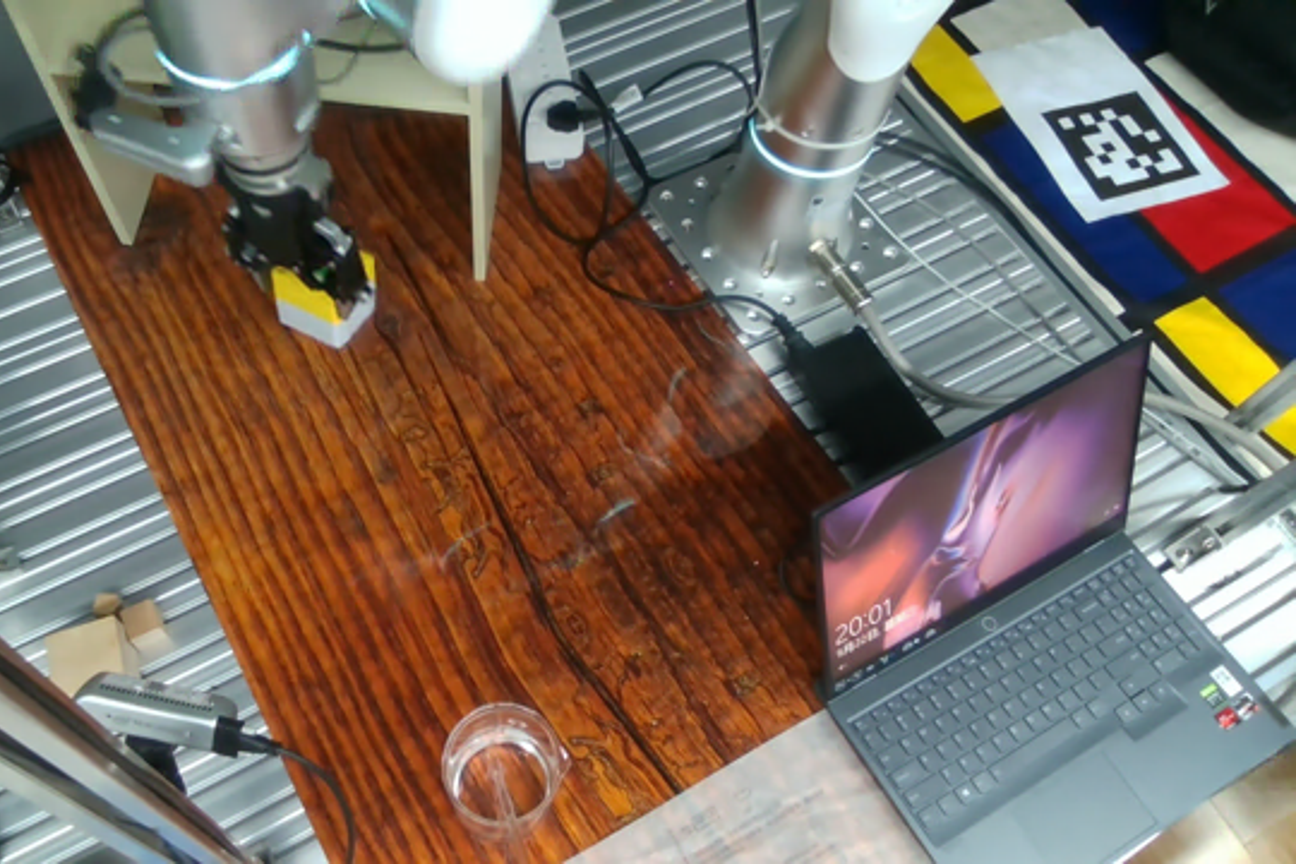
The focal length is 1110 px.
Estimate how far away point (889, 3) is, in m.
0.887
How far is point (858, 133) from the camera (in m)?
1.034
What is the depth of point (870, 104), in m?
1.002
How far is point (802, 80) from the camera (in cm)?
99.2
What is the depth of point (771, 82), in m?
1.033
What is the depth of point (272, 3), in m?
0.682
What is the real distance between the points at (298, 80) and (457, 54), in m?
0.144
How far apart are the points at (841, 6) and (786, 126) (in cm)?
16.1
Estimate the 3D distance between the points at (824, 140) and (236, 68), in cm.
56.9
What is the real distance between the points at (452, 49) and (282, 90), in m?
0.146
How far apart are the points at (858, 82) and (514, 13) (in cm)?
42.8
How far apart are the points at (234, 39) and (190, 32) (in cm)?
2.6
